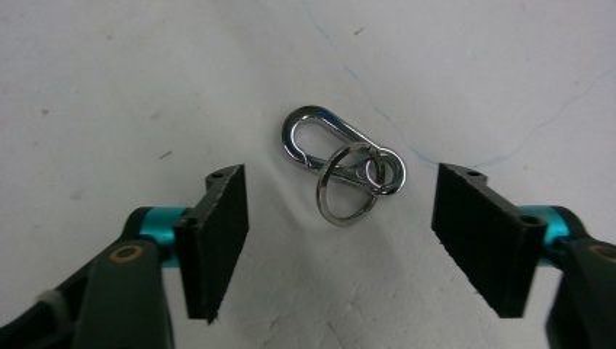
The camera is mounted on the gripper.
Please compare the spot at pixel x=119, y=170 and the spot at pixel x=449, y=194 and say which is nearer to the camera.
a. the spot at pixel x=449, y=194 b. the spot at pixel x=119, y=170
a
Quick one: depth of the spot at pixel x=349, y=151?
a. 2.7 in b. 0.9 in c. 1.6 in d. 4.7 in
d
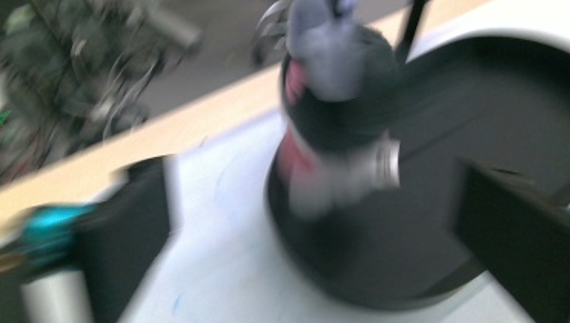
Please compare the blurred plush at x=338, y=88 and the spot at pixel x=483, y=193 and say which is nearer to the camera.
a. the spot at pixel x=483, y=193 b. the blurred plush at x=338, y=88
a
Quick one: depth of the spot at pixel x=450, y=211?
a. 9.2 in b. 13.6 in
a
